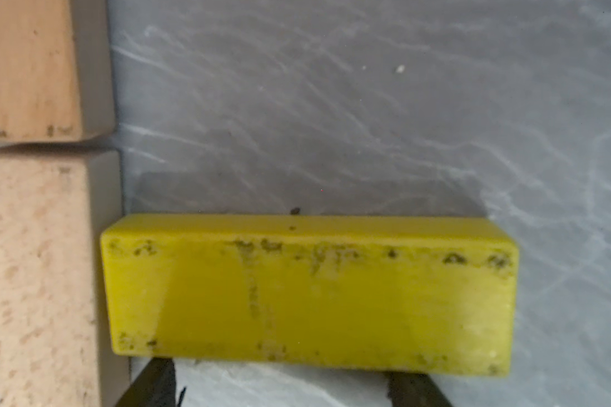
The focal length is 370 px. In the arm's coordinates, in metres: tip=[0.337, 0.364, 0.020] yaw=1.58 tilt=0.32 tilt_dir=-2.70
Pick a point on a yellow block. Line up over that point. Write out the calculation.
Yellow block: pixel (309, 294)
Going straight down, the gripper lands at: (289, 350)
Gap right in the picture ≈ 0.006 m
Gap up in the picture ≈ 0.025 m
Picture right, in the arm's axes = (cos(yaw), sin(yaw)) = (cos(1.58), sin(1.58)) = (-0.009, 1.000)
Picture up, in the arm's axes = (-sin(yaw), cos(yaw)) = (-1.000, -0.009)
Move = gap right · picture right + gap up · picture up = 0.006 · (-0.009, 1.000) + 0.025 · (-1.000, -0.009) = (-0.025, 0.006) m
New position = tip + move = (0.337, 0.364) + (-0.025, 0.006) = (0.312, 0.370) m
Length of the move = √((-0.025)² + 0.006²) = 0.026 m
Lined up before moving (within 0.02 m)? 0.026 ≥ 0.02, so no
